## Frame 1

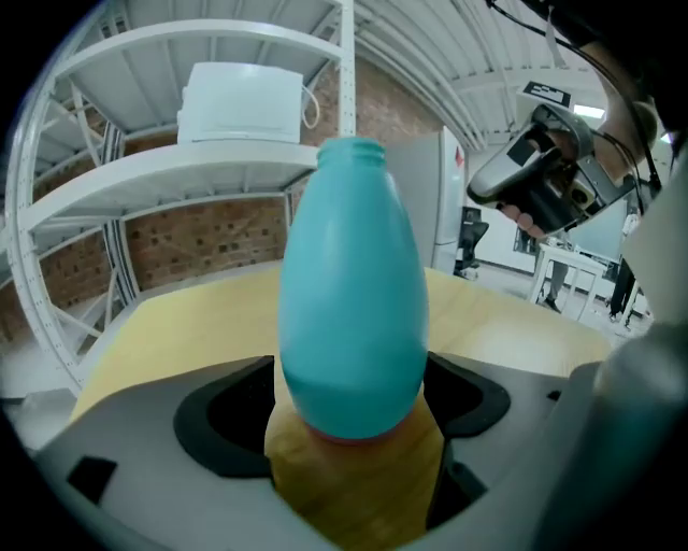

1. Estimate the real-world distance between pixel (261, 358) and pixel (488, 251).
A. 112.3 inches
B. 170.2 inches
B
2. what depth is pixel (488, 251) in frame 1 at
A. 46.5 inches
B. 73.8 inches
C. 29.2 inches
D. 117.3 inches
D
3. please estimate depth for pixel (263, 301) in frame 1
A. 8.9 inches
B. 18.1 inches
A
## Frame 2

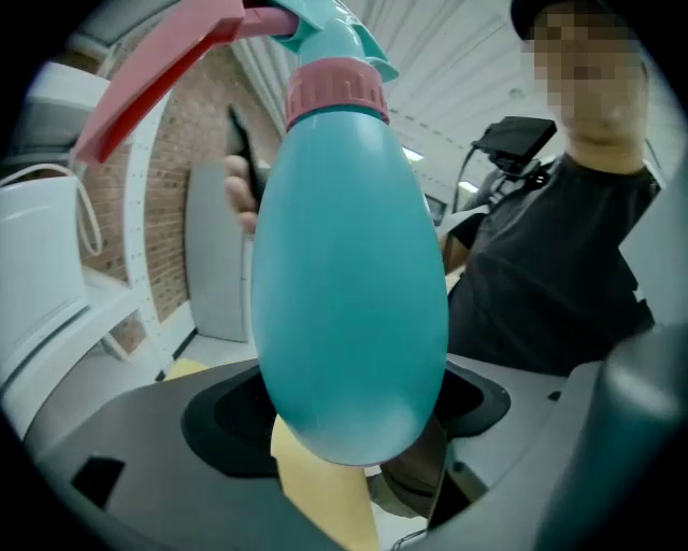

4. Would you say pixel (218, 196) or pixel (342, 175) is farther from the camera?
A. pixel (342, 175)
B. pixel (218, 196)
B
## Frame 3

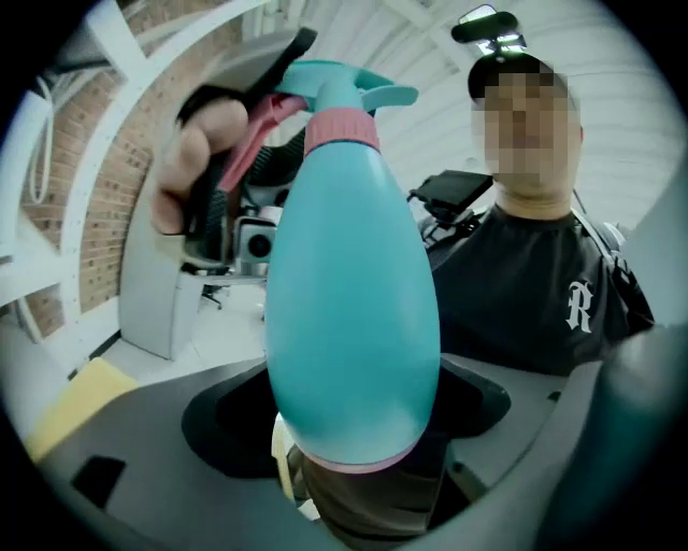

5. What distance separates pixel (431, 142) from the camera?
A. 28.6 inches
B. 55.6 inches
B
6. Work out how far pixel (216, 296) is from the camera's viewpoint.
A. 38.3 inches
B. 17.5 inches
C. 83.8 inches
C
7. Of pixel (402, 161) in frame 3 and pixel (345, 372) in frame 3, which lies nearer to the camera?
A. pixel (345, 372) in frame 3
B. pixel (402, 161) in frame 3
A
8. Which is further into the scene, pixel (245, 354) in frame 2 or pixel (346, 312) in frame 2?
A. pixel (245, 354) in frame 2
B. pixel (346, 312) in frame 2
A
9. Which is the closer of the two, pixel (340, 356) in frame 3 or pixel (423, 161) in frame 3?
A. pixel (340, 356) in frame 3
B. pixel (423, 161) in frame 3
A
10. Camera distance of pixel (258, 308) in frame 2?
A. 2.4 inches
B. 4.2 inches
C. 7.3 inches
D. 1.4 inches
A
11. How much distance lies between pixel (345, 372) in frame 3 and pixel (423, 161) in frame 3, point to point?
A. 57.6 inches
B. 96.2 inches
B
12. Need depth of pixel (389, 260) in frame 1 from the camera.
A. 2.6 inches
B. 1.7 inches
A
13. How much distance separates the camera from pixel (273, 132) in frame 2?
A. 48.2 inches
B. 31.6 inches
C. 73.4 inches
C
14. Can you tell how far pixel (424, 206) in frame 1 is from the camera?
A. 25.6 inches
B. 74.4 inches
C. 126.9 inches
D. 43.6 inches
D
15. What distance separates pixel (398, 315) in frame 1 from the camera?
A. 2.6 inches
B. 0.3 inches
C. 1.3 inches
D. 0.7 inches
A
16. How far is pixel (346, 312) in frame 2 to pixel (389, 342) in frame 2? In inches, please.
0.7 inches
